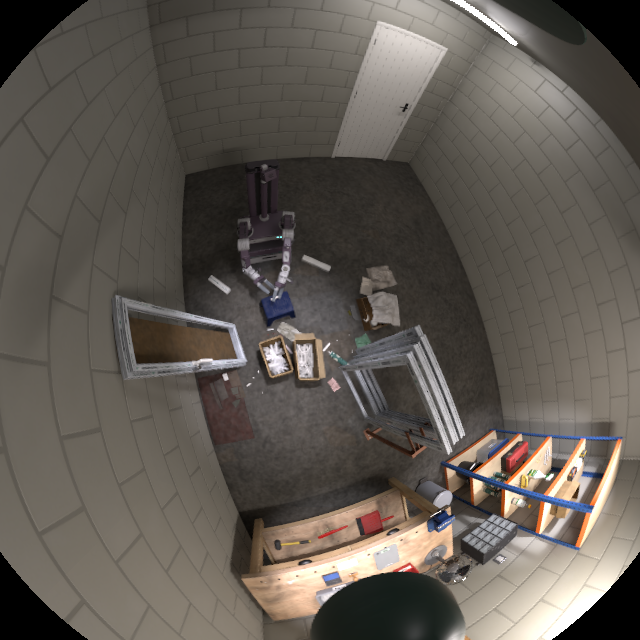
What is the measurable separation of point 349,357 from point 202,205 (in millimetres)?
2312

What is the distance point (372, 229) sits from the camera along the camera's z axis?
2583 millimetres

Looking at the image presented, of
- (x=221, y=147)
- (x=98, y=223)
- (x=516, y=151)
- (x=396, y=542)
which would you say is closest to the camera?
(x=98, y=223)

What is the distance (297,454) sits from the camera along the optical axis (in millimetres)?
1878

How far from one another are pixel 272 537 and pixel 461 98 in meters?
5.110

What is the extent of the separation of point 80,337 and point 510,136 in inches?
141.71

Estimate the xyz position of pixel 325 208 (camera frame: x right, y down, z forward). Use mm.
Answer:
(63, -1282, 2536)

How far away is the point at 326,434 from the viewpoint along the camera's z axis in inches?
77.51

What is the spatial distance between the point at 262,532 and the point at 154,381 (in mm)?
1566

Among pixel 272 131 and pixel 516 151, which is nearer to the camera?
pixel 516 151

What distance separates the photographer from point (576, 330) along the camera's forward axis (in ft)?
4.336

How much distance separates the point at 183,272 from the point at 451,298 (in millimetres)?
2999

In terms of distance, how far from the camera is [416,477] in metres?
1.996

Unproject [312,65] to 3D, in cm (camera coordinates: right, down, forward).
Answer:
(-7.4, -250.3, 137.4)

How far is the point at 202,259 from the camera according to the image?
2.133m

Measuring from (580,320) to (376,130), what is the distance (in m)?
3.251

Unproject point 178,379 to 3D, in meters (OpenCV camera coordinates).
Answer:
(-1.024, 0.430, 1.478)

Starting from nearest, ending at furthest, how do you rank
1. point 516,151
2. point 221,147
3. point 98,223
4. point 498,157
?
1. point 98,223
2. point 516,151
3. point 498,157
4. point 221,147

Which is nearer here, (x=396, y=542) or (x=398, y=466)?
(x=396, y=542)

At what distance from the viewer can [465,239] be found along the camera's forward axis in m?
2.585

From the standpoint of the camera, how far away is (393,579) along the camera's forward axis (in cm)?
14.4

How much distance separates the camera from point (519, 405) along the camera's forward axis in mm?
2092
